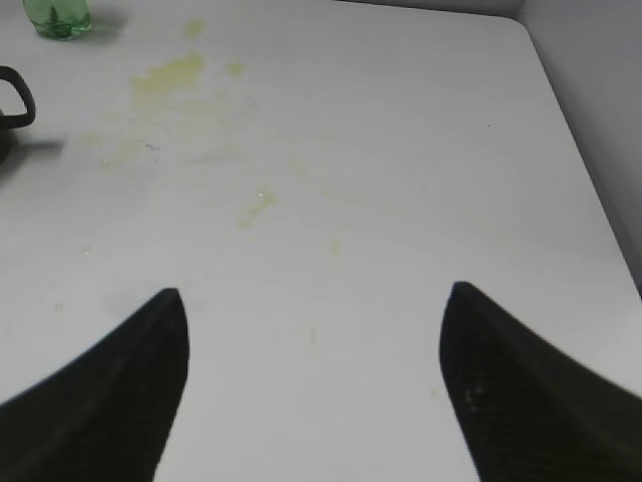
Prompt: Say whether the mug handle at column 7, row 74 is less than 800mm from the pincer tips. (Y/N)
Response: Y

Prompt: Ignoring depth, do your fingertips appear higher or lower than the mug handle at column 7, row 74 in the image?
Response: lower

